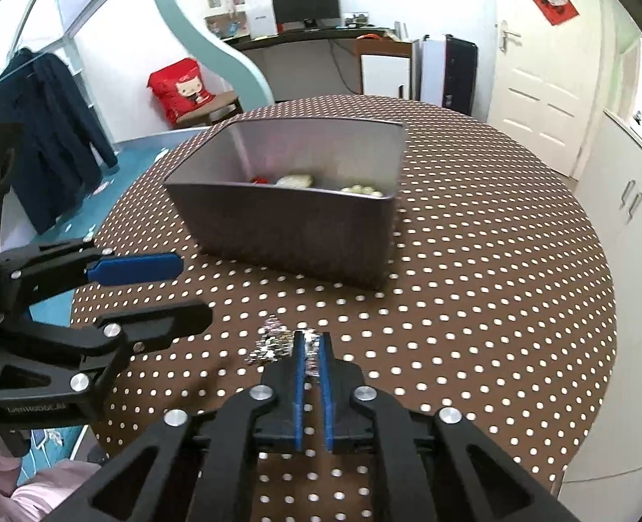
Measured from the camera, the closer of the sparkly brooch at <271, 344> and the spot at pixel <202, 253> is the sparkly brooch at <271, 344>.
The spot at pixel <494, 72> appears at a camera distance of 125.1 cm.
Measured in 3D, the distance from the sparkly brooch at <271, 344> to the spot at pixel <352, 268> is 6.2 cm.
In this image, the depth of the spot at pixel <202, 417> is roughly 6.8 cm.
